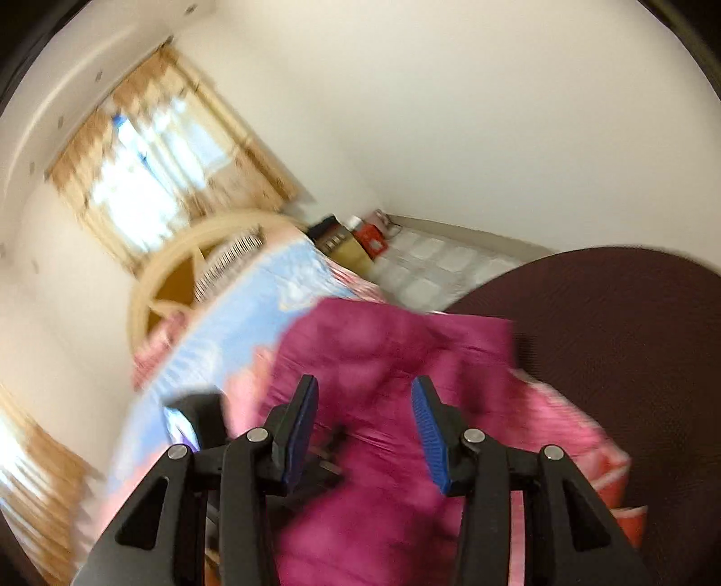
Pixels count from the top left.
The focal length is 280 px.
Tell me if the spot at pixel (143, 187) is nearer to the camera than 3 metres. yes
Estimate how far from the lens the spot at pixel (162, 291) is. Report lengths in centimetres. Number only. 172.9
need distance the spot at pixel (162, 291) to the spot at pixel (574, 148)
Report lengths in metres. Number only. 2.472
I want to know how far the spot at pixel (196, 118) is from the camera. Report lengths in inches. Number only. 53.6
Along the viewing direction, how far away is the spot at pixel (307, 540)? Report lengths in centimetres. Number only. 15.5
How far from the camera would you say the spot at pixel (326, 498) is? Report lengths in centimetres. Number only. 18.0
